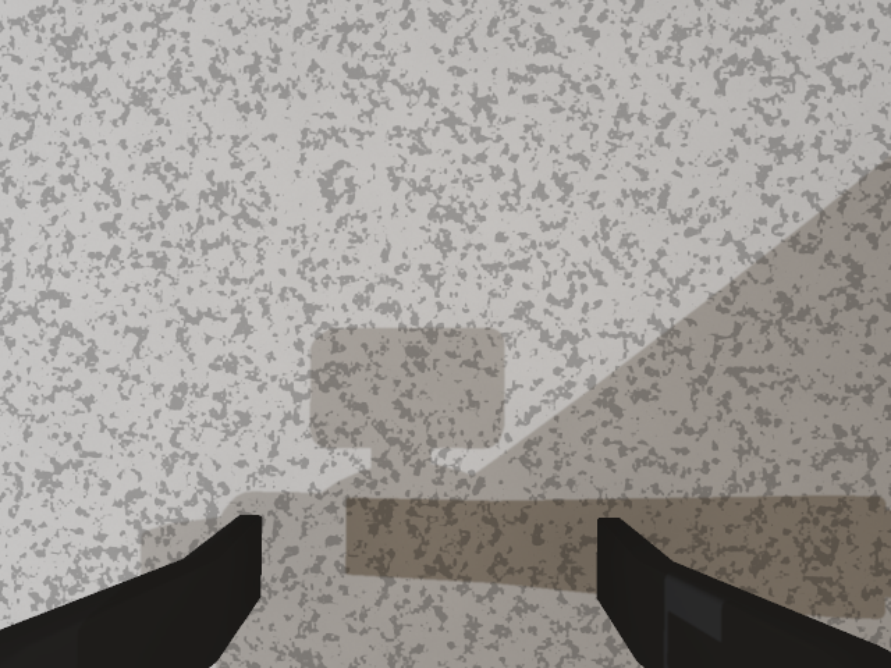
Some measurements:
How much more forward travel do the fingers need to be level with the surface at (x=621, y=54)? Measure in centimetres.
about 1.0 cm
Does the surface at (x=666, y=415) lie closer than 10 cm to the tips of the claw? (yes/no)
yes
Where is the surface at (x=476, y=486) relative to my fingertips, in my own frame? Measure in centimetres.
1.3 cm to the right, then 1.5 cm up, then 1.3 cm forward
